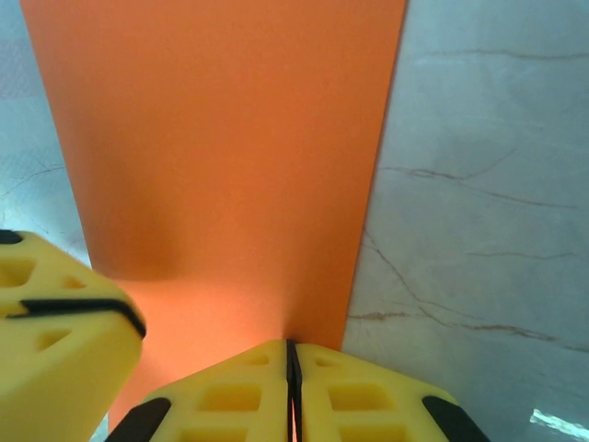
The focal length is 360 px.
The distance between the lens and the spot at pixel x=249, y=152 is 0.073 m.
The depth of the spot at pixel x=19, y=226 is 0.174 m.
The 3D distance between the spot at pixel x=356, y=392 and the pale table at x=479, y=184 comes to 0.045 m.
